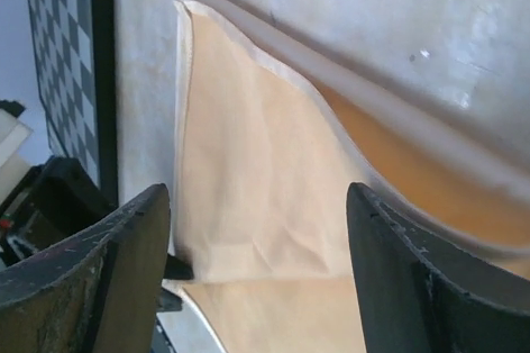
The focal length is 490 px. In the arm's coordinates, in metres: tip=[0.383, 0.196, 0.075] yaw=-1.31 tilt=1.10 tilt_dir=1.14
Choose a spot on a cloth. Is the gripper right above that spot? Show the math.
Cloth: pixel (292, 130)
Where the gripper would land: (348, 170)
Error right in the image ≈ -0.052 m
Error up in the image ≈ 0.000 m
Image right, in the arm's axes = (cos(yaw), sin(yaw)) = (cos(-1.31), sin(-1.31)) = (0.258, -0.966)
Image up, in the arm's axes = (-sin(yaw), cos(yaw)) = (0.966, 0.258)
Move = error right * image right + error up * image up = -0.052 * (0.258, -0.966) + 0.000 * (0.966, 0.258) = (-0.013, 0.050) m
Goal = tip + move = (0.383, 0.196) + (-0.013, 0.050) = (0.370, 0.246) m
Length of the move = sqrt((-0.013)^2 + 0.050^2) = 0.052 m
Lined up (within 0.02 m)? 0.052 >= 0.02, so no
